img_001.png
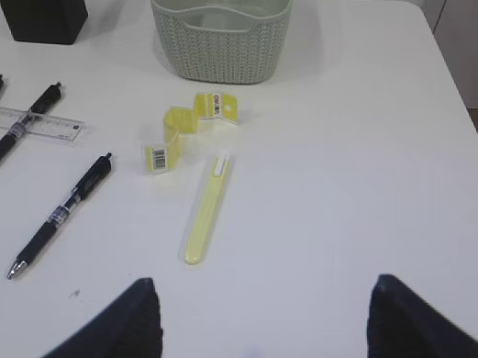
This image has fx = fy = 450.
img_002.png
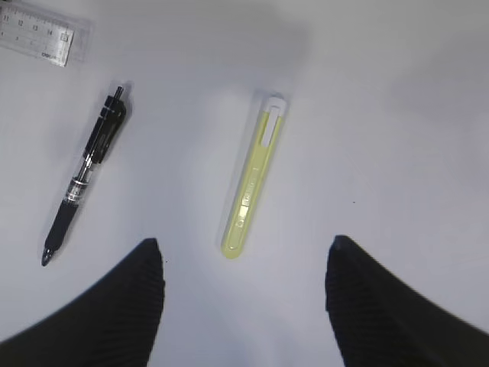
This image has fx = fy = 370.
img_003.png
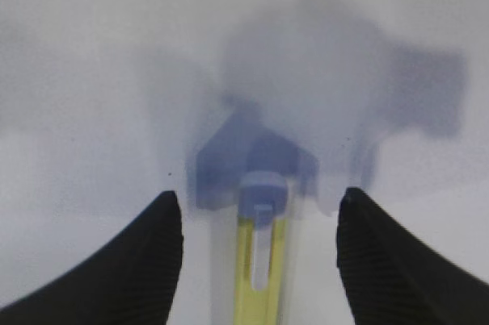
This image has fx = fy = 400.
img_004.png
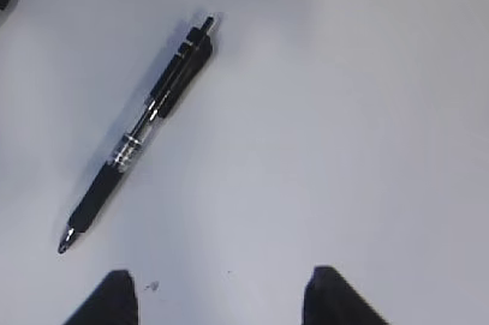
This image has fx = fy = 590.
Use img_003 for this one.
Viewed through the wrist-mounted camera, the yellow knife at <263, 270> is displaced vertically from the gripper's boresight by 2 cm down.
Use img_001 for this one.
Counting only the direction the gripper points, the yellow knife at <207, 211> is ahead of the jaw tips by 27 cm.
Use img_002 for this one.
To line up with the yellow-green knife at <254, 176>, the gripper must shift right.
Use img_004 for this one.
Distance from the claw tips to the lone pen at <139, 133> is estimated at 20 cm.
